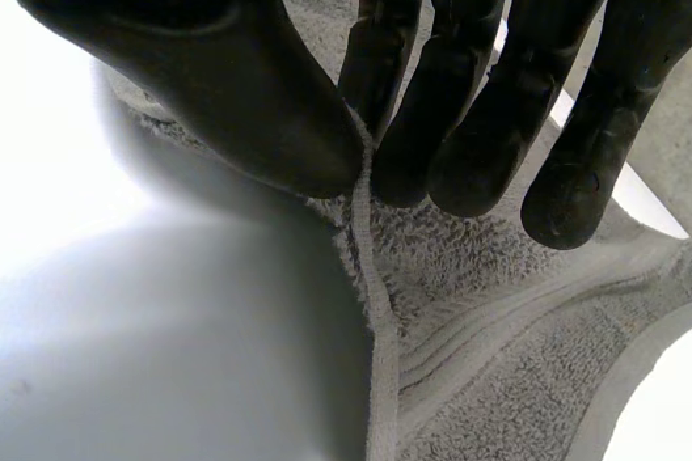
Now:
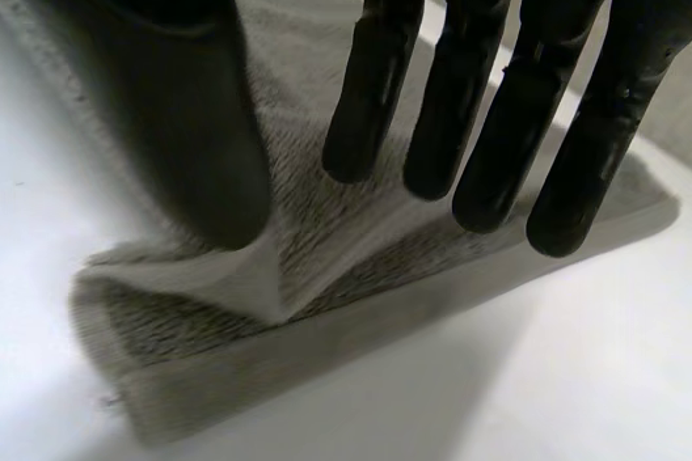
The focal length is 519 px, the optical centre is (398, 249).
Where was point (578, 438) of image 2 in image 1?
out of view
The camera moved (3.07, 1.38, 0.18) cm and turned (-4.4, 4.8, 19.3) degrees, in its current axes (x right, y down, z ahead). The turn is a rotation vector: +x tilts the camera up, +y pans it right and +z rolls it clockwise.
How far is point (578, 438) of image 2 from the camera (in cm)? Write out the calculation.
In image 1: out of view, so can't triangulate
Estimated depth: about 18.2 cm
